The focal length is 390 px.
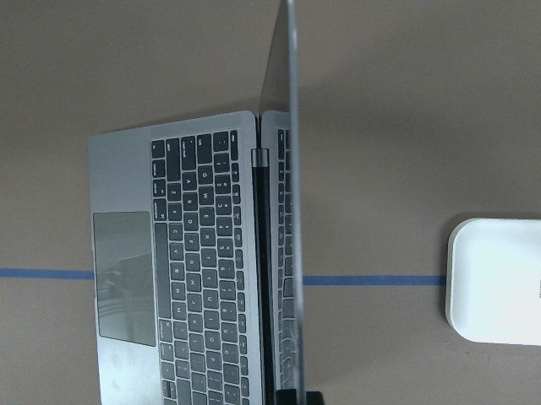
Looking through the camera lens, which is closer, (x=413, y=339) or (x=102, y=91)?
(x=413, y=339)

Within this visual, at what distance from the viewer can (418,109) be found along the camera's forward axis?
1.301ft

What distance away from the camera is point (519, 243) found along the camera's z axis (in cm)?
37.0

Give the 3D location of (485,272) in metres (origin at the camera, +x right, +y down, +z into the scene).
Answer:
(0.205, 0.066, 0.374)

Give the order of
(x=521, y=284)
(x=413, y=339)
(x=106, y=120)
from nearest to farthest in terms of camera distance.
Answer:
1. (x=521, y=284)
2. (x=413, y=339)
3. (x=106, y=120)

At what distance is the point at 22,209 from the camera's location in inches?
17.77

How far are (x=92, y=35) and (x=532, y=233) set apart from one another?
19.68 inches

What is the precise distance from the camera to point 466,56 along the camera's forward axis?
38.9cm

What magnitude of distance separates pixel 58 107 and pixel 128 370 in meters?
0.306

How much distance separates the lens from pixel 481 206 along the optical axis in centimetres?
39.2

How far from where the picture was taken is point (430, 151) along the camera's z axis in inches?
15.61

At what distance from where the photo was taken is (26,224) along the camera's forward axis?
17.78 inches

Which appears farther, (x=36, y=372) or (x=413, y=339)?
(x=36, y=372)

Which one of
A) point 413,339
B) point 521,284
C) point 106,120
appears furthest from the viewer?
point 106,120

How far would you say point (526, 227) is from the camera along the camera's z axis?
373 millimetres

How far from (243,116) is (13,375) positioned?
1.333 ft

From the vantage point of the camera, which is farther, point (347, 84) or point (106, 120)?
point (106, 120)

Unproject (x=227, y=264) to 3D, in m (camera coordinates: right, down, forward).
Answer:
(-0.045, 0.064, 0.416)

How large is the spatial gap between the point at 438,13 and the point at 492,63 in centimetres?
7.3

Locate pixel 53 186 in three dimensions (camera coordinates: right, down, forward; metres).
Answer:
(-0.247, -0.021, 0.446)

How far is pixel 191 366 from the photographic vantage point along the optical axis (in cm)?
42.5

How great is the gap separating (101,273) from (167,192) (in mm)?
120

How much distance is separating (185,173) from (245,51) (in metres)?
0.145
